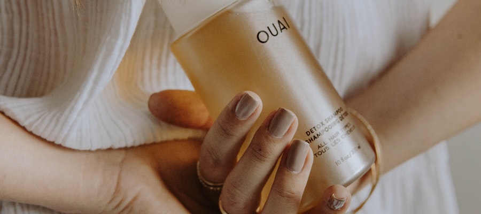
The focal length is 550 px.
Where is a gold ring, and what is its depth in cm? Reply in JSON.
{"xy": [208, 183], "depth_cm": 26.9}
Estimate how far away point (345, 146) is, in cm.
23.7
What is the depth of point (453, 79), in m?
0.285
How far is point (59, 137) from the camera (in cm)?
23.6
